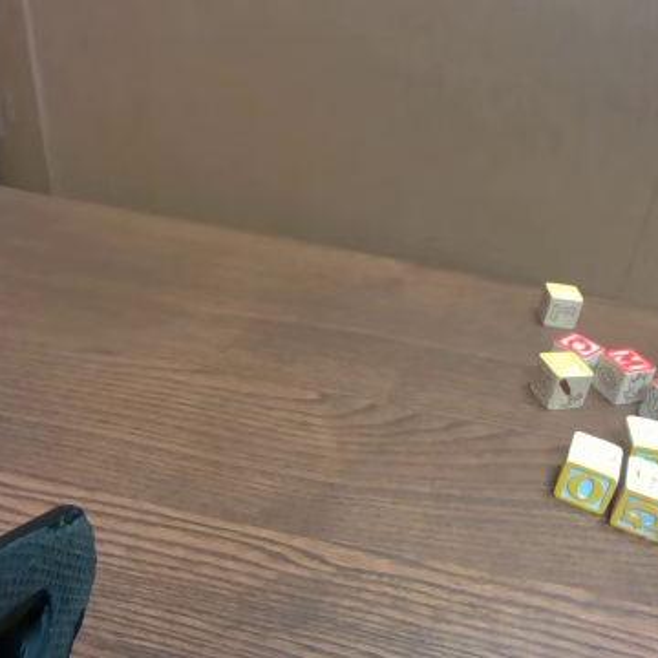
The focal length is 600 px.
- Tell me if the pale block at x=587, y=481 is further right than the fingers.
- Yes.
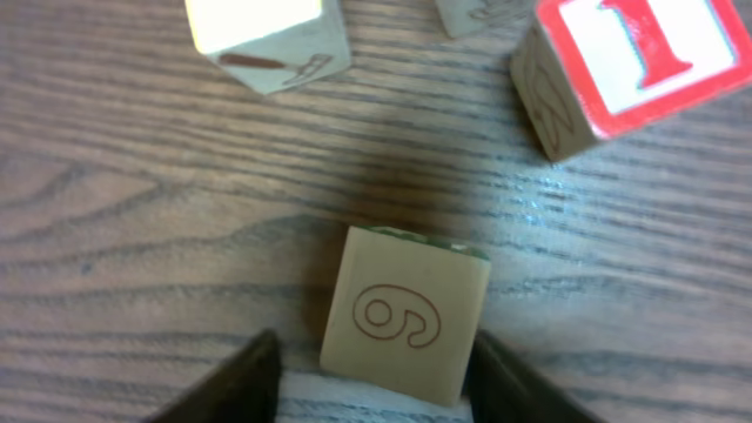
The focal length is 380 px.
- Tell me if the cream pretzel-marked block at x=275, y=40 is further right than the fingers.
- No.
